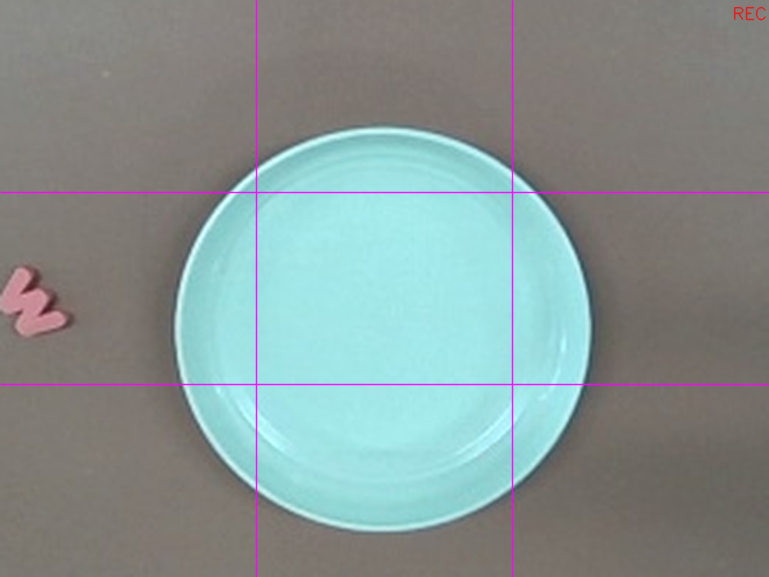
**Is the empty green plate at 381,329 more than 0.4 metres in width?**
No

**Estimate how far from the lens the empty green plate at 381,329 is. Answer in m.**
Around 0.549 metres

